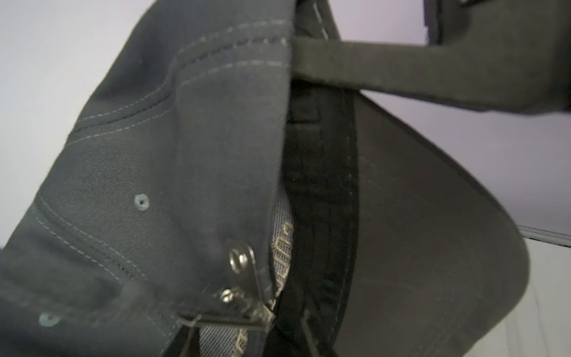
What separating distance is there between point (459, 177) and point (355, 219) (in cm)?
3.4

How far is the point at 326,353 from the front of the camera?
78 millimetres

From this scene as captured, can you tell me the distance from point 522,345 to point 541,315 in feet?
0.206

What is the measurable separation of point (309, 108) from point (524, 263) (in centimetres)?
9.4

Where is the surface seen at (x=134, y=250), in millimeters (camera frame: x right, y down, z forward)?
(-66, 29, 107)

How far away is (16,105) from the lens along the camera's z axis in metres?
0.407

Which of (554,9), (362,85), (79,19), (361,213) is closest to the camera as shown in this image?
(554,9)

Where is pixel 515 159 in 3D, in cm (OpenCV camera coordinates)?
(46.6, -3.5, 61.2)

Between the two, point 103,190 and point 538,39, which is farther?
point 103,190

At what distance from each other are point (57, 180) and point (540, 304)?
2.267ft

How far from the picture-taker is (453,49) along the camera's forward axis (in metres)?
0.061

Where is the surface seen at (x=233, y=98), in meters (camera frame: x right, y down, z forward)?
(-0.014, -0.019, 0.068)

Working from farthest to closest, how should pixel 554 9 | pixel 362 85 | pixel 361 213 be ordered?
pixel 361 213 > pixel 362 85 > pixel 554 9

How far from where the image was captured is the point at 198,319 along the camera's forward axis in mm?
82

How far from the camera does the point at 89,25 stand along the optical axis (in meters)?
0.457

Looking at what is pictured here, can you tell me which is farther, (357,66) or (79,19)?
(79,19)

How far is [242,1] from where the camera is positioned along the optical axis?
6.6cm

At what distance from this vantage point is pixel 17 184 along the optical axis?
1.367ft

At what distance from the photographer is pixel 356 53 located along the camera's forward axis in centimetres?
7.2

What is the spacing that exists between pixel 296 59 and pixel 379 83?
24mm

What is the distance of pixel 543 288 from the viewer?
523 mm

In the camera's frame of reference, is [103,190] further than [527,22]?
Yes

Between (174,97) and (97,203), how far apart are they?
0.064m
